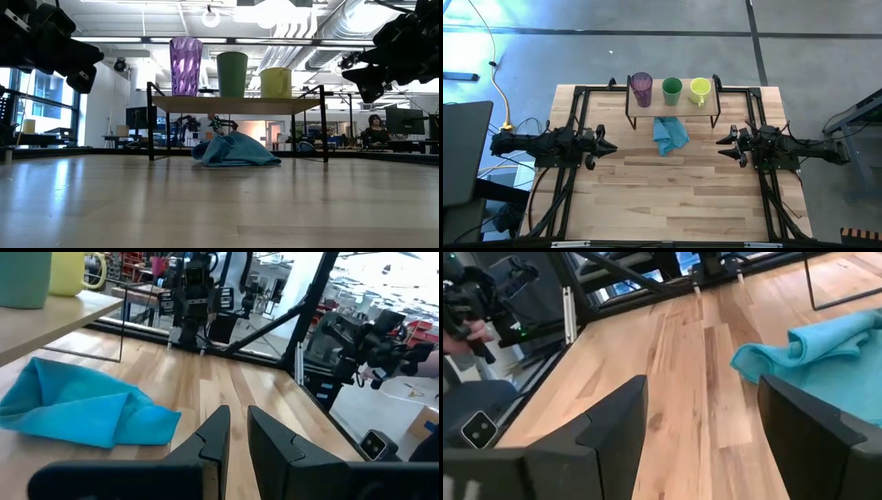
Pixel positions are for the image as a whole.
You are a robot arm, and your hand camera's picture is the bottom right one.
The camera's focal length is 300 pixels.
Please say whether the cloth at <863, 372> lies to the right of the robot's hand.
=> yes
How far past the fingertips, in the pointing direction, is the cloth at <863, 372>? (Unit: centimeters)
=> Around 17.0 cm to go.
